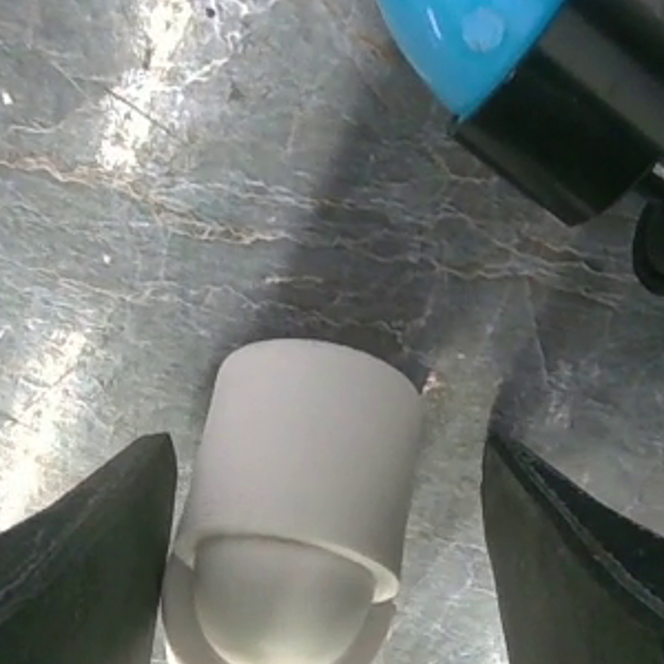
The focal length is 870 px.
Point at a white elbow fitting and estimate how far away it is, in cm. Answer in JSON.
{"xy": [286, 552], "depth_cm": 12.3}
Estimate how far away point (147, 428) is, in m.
0.163
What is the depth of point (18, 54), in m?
0.129
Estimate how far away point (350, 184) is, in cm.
13.0
